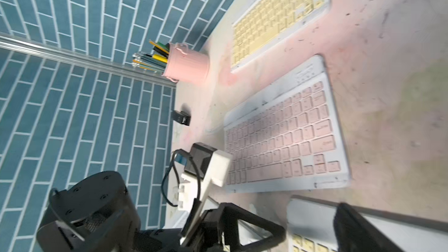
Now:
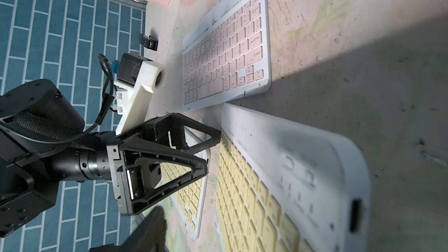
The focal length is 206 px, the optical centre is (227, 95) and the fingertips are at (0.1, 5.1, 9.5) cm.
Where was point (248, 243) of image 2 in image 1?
out of view
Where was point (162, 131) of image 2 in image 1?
[221, 229]
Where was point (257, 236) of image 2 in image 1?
out of view
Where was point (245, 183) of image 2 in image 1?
out of view
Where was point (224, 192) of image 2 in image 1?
out of view
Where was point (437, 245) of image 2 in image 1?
out of view
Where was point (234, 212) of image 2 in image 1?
out of view
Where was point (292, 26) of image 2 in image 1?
[368, 108]
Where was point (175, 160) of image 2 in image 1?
out of view
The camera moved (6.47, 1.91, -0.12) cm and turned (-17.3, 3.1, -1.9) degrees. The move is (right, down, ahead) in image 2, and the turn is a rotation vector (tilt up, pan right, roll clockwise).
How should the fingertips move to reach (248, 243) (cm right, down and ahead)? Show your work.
In image 1: out of view, so can't triangulate
Depth by eye ≈ 12.4 cm
Right of the camera ≈ 1.2 cm
Down from the camera ≈ 8.3 cm
Offset = (right, down, depth) - fingertips = (1.2, 8.3, 12.4) - (0.1, 5.1, 9.5) = (1.1, 3.2, 2.9) cm
Between the fingers? no
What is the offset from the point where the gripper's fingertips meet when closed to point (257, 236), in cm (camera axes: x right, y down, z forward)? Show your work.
In image 1: out of view, so can't triangulate
Depth by eye ≈ 10.9 cm
Right of the camera ≈ 1.5 cm
Down from the camera ≈ 7.0 cm
Offset = (right, down, depth) - fingertips = (1.5, 7.0, 10.9) - (0.1, 5.1, 9.5) = (1.4, 1.9, 1.4) cm
Between the fingers? no
